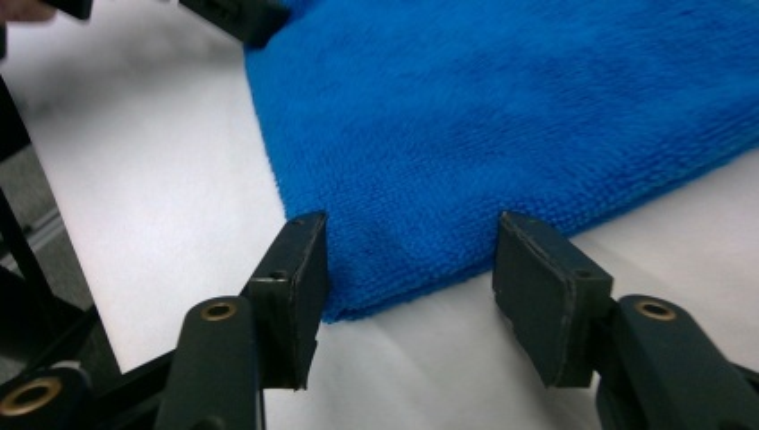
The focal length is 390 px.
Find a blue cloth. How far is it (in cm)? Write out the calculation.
Position in the image: (453, 111)
Edge pixels: (271, 160), (727, 160)
Size in pixels = 727 − 271 = 456 px
Physical size ≈ 13.4 cm
Distance = focal length × physical size ÷ size in pixels = 390 × 13.4 ÷ 456 = 11.5 cm
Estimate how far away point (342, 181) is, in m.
0.119
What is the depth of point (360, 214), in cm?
10.8
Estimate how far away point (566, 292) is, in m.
0.065
